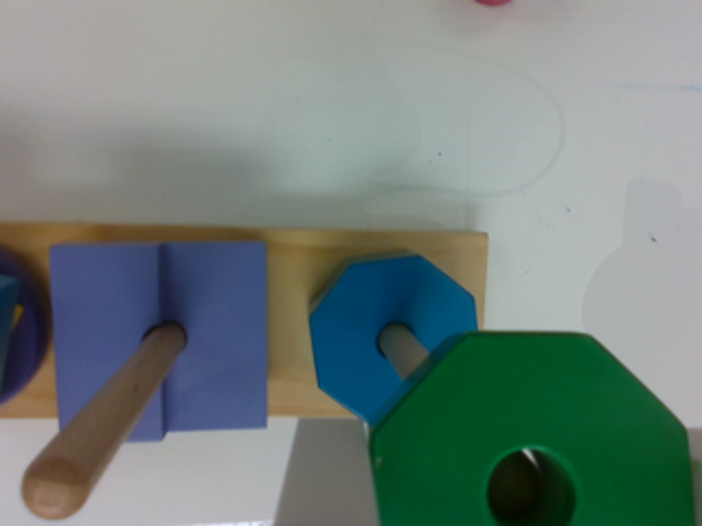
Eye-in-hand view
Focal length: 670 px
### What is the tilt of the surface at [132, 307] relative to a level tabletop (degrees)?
3

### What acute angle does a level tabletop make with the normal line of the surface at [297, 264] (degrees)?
89

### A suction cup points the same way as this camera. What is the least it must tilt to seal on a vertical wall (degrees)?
82

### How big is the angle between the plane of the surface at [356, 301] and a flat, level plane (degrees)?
0

